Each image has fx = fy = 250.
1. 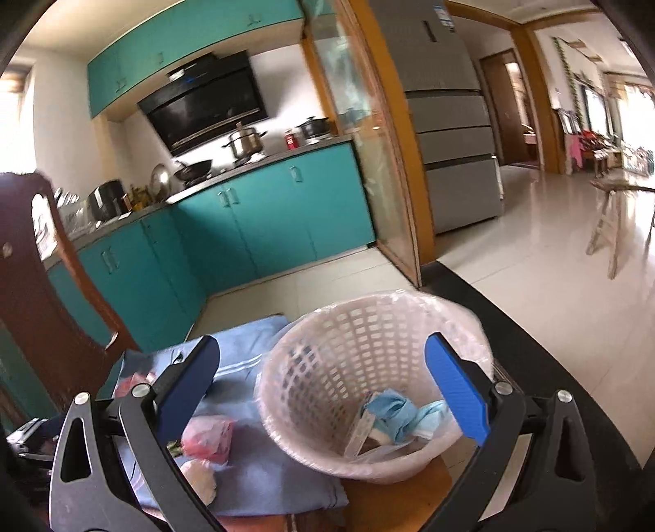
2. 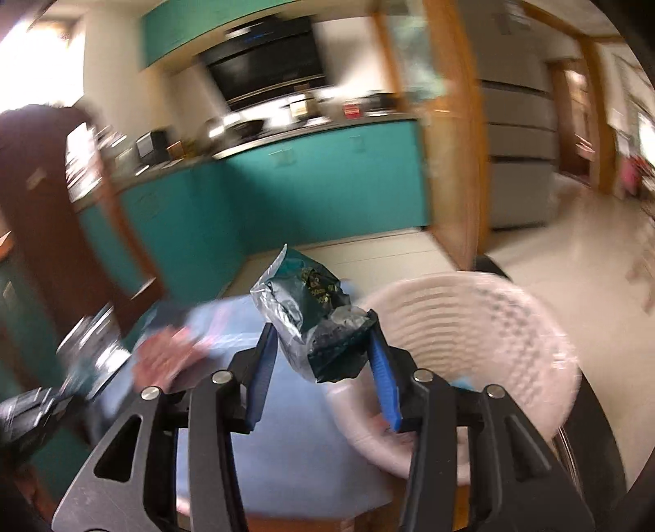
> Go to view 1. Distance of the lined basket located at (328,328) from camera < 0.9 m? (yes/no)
Yes
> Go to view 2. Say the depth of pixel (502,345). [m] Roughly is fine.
About 0.29 m
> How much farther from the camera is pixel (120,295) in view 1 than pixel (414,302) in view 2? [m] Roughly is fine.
0.46 m
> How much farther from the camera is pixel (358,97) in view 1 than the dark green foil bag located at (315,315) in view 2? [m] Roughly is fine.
0.98 m
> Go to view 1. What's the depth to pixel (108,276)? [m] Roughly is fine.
About 0.75 m
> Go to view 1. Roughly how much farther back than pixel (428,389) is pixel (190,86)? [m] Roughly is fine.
About 0.89 m
